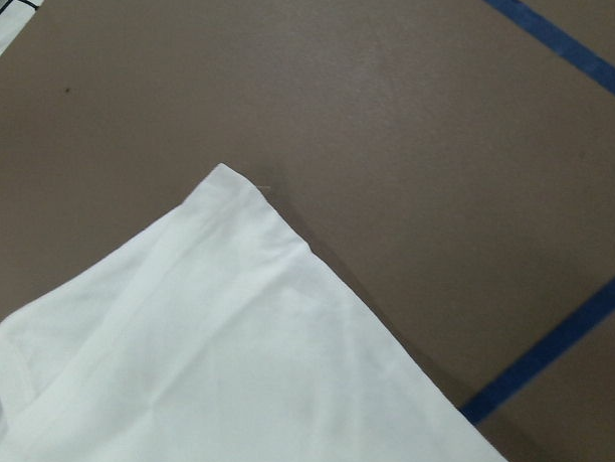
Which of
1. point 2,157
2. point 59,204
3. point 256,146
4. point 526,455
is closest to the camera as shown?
point 526,455

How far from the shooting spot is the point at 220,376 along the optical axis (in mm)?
254

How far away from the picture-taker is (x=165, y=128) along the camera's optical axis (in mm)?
296

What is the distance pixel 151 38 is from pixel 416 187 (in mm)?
208

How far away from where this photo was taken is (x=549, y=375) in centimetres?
20.3

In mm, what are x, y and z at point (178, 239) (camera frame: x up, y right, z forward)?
(-5, -77, 278)

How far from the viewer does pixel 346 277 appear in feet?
0.790

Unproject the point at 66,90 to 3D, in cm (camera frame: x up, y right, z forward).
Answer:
(10.1, -17.3, 33.3)

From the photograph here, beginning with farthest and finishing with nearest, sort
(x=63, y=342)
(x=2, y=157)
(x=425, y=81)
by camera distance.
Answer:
(x=2, y=157) > (x=63, y=342) > (x=425, y=81)

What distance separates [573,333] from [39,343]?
308 mm

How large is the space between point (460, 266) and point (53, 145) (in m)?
0.284

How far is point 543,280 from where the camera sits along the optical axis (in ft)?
0.687

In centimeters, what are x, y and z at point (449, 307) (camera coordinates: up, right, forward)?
(-3.6, 6.8, 22.1)

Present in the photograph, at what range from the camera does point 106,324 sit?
0.938 ft

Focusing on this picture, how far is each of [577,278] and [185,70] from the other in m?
0.251

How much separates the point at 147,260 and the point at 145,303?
0.086 feet

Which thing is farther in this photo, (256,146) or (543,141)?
(256,146)

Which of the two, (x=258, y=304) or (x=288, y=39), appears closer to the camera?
(x=258, y=304)

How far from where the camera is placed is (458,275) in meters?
0.222

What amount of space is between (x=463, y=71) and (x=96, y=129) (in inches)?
9.32

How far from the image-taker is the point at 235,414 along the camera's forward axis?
247 millimetres

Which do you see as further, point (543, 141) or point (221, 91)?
point (221, 91)

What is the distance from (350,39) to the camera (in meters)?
0.261
